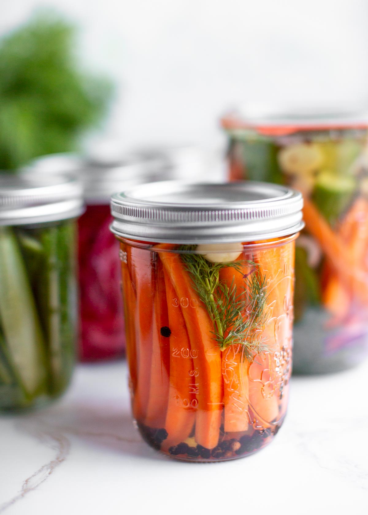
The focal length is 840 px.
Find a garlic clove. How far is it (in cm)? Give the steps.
Pixel: (220, 252)
Edges: (196, 251), (242, 251)
Apparent size = 242 - 196 = 46 px
Physical size ≈ 2.1 cm
Depth = focal length × physical size / apparent size = 840 × 2.1 / 46 = 38.3 cm
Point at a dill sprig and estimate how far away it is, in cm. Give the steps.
Pixel: (232, 302)
Edges: (193, 246), (264, 352)
Apparent size = √((264 - 193)² + (352 - 246)²) = 128 px
Physical size ≈ 6.0 cm
Depth = focal length × physical size / apparent size = 840 × 6.0 / 128 = 39.4 cm
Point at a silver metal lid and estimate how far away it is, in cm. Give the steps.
Pixel: (206, 211)
Edges: (112, 213), (301, 211)
Apparent size = √((301 - 112)² + (213 - 211)²) = 189 px
Physical size ≈ 8.9 cm
Depth = focal length × physical size / apparent size = 840 × 8.9 / 189 = 39.6 cm
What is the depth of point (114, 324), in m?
0.536
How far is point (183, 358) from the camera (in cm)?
39.6
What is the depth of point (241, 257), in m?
0.391
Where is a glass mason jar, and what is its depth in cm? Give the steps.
Pixel: (208, 313)
Edges: (206, 185), (210, 459)
Apparent size = √((210 - 206)² + (459 - 185)²) = 274 px
Physical size ≈ 13.1 cm
Depth = focal length × physical size / apparent size = 840 × 13.1 / 274 = 40.2 cm
